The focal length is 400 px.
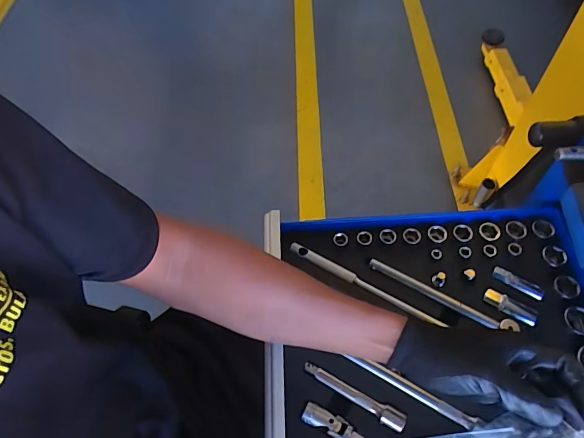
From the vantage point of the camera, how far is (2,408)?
0.229 meters

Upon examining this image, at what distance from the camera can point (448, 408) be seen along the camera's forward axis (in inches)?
16.45

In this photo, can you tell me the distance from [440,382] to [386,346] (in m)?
0.059

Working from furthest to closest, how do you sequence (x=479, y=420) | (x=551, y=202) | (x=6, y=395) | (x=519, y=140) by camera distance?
(x=519, y=140) → (x=551, y=202) → (x=479, y=420) → (x=6, y=395)

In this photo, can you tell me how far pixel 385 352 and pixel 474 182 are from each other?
1.488 m

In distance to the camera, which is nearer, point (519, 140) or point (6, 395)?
point (6, 395)

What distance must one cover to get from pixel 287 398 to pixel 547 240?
0.396m

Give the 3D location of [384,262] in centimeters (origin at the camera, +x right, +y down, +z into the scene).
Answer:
(12.4, 5.7, 51.8)

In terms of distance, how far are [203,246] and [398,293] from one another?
0.838 feet

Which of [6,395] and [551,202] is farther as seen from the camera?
[551,202]

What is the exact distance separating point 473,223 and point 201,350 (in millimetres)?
396

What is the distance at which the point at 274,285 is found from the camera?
39.7 cm

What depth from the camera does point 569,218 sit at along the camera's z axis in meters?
0.432

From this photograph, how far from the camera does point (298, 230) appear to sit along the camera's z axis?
55.3 cm

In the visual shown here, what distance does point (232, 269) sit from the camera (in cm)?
38.8

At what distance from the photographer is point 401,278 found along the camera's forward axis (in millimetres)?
505

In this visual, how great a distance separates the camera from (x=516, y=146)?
143.7cm

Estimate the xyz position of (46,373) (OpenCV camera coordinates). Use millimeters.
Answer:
(-149, 96, 260)

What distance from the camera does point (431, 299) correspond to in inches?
19.15

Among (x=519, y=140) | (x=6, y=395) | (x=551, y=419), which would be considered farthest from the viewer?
(x=519, y=140)

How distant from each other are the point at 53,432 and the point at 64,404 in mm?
17

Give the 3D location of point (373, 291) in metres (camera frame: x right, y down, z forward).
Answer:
(0.106, 0.093, 0.501)

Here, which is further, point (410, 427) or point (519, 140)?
point (519, 140)
